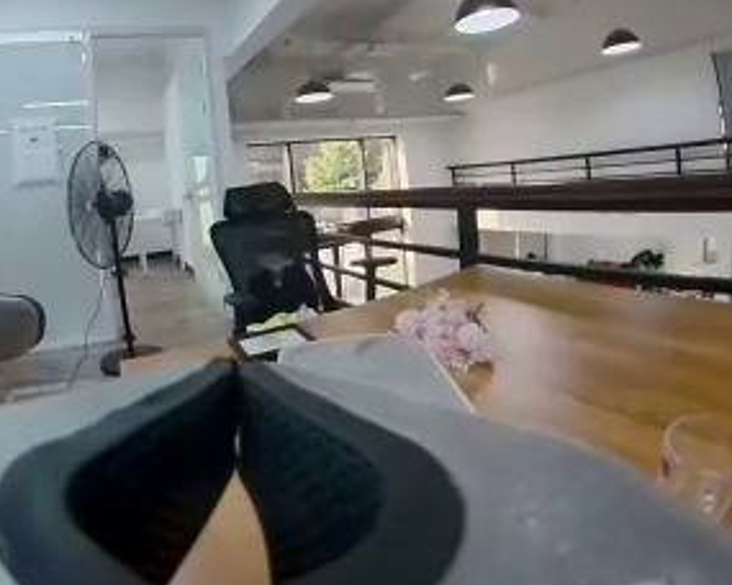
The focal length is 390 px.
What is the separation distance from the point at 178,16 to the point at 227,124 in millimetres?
1003

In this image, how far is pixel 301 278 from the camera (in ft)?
5.819

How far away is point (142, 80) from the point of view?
2812mm

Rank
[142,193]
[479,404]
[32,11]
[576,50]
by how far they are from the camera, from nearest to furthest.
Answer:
1. [479,404]
2. [32,11]
3. [142,193]
4. [576,50]

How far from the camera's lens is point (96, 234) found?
216.1cm

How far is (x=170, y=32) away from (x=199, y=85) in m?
0.519

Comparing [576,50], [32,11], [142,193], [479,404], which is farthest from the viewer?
[576,50]

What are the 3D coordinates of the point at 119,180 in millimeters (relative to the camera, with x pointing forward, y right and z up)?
(2156, -1636, 691)

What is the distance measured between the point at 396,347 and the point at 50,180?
2798 mm

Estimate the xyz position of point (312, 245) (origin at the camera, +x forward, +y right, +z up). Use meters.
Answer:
(1.834, -0.247, 0.219)

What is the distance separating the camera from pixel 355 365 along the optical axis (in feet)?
1.711

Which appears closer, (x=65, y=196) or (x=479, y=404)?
(x=479, y=404)

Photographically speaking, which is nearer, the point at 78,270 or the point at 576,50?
the point at 78,270

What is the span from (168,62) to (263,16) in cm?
133.2

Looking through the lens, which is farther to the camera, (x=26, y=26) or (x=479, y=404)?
(x=26, y=26)

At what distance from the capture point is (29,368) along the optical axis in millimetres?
2036

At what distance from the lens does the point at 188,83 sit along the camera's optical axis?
273.1 centimetres

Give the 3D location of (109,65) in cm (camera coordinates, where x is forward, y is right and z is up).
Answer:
(238.8, -213.8, 189.1)

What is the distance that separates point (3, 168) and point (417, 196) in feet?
9.025

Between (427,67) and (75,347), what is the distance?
20.333 feet

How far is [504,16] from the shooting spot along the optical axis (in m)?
2.580

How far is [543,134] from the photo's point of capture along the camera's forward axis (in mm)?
5559

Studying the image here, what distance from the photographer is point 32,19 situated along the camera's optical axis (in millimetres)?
1586
